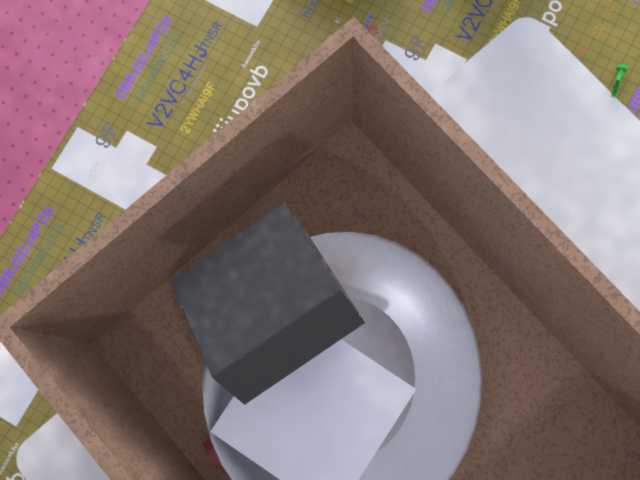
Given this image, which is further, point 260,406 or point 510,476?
point 510,476

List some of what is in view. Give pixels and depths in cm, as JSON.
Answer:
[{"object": "tile", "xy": [318, 417], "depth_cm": 54.8}]

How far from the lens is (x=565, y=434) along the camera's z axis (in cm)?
64.0

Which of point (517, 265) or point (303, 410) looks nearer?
point (303, 410)

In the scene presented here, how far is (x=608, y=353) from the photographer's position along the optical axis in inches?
22.33

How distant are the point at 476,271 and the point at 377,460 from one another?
171mm

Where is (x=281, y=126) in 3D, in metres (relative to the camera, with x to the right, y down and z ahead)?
(-0.027, -0.079, 0.570)

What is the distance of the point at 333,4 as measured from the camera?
0.716 meters

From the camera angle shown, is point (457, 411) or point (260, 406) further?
point (457, 411)

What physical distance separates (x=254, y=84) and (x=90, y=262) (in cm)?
25.7

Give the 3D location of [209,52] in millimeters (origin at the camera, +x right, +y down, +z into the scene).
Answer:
(-96, -162, 712)

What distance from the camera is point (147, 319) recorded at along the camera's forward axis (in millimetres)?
667

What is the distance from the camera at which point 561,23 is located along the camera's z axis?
70.6 centimetres

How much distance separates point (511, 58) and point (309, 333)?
1.120 feet

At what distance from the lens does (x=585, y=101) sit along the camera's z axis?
0.692m

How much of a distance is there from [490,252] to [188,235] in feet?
0.755

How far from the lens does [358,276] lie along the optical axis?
617 millimetres

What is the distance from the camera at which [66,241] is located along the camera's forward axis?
26.97 inches
